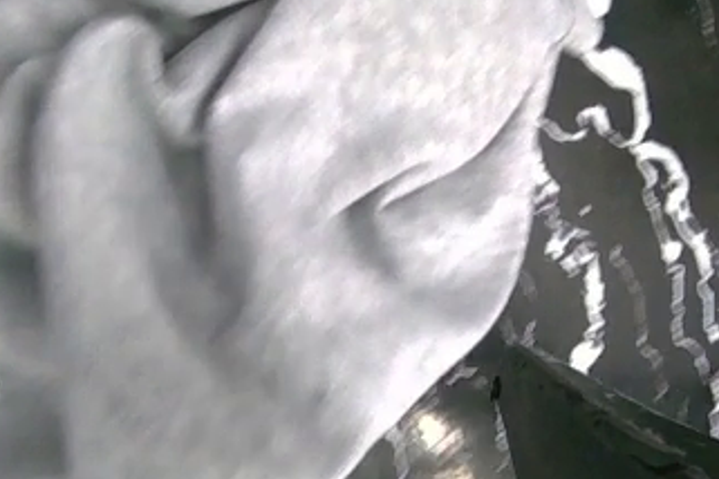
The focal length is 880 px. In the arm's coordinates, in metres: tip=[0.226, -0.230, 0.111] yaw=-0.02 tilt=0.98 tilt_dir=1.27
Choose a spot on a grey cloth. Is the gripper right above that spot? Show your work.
Grey cloth: pixel (209, 182)
Spot straight below the gripper: (163, 356)
Offset right in the image ≈ 0.014 m
Offset up in the image ≈ 0.042 m
Image right, in the arm's axes = (cos(yaw), sin(yaw)) = (cos(-0.02), sin(-0.02)) = (1.000, -0.020)
Image up, in the arm's axes = (-sin(yaw), cos(yaw)) = (0.020, 1.000)
Move = offset right × image right + offset up × image up = 0.014 × (1.000, -0.020) + 0.042 × (0.020, 1.000) = (0.015, 0.042) m
New position = tip + move = (0.226, -0.230) + (0.015, 0.042) = (0.241, -0.188) m
Length of the move = √(0.015² + 0.042²) = 0.045 m
Lined up (within 0.02 m)? 0.045 ≥ 0.02, so no
